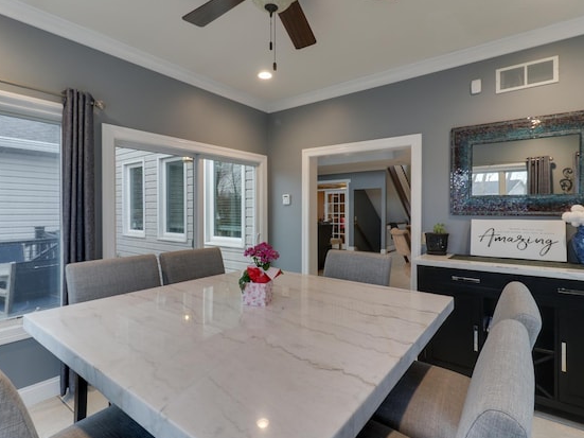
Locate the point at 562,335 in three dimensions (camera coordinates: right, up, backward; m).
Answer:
(1.75, -0.75, -2.03)

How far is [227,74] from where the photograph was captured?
127 inches

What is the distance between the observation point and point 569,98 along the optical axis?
237 centimetres

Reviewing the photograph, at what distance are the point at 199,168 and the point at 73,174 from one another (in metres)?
1.25

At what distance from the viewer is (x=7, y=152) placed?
2.29 m

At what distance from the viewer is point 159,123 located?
119 inches

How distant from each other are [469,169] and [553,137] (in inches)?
24.0

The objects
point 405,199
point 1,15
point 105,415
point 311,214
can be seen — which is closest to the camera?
point 105,415

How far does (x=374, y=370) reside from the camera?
902mm

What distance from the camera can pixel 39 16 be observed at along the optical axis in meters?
2.27

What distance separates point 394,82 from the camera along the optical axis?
124 inches

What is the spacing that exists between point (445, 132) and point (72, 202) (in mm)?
3125

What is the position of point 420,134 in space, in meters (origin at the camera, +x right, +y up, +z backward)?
(1.22, 0.80, -3.03)

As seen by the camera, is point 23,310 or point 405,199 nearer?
point 23,310

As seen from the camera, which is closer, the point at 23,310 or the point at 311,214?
the point at 23,310

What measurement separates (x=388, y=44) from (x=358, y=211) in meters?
7.46

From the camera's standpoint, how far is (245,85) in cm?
349

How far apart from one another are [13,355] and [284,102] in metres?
3.44

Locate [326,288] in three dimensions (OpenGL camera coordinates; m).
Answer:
(0.20, -0.40, -1.84)

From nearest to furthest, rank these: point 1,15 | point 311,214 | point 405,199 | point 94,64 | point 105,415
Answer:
point 105,415
point 1,15
point 94,64
point 311,214
point 405,199

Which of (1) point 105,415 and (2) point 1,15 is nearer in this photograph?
(1) point 105,415

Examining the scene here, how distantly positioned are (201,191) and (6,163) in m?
1.57

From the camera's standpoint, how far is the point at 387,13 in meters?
2.21
